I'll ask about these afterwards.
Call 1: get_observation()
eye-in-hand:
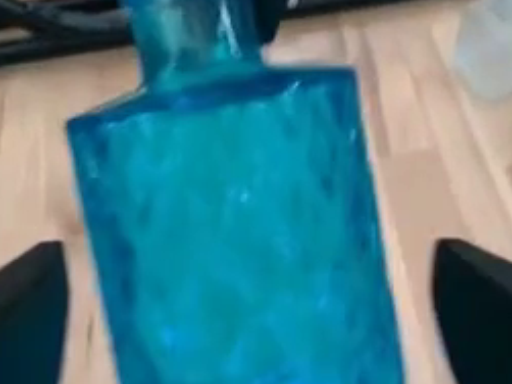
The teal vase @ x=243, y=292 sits 11.7 cm from the camera.
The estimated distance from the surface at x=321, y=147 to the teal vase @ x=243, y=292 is 2.9 cm.
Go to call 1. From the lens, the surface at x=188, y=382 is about 12.1 cm away.
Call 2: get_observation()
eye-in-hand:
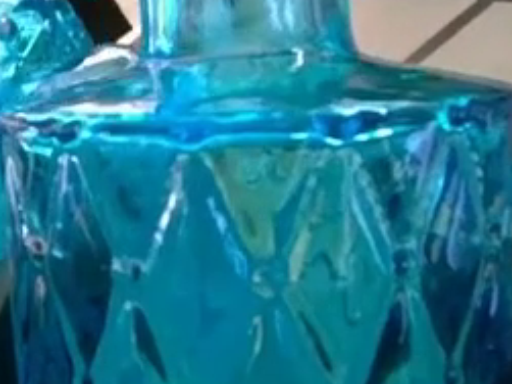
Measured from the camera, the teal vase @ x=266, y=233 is 6.7 cm away.
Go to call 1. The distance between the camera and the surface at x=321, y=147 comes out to 11.8 cm.
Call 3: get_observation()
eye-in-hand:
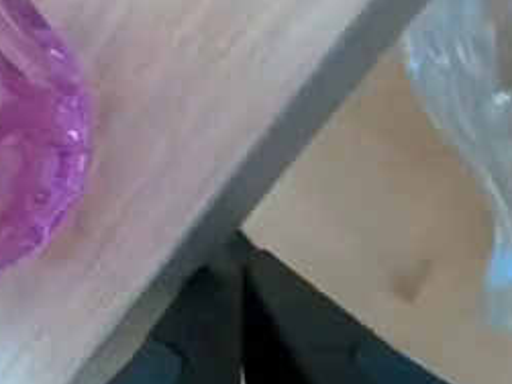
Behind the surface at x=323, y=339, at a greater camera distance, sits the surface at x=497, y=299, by 14.1 cm.
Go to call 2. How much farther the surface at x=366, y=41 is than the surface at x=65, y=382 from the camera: 231.2 cm.
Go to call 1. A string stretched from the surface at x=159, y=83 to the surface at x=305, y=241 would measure 4.3 cm.
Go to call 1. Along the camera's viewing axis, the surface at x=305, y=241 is 11.6 cm out.
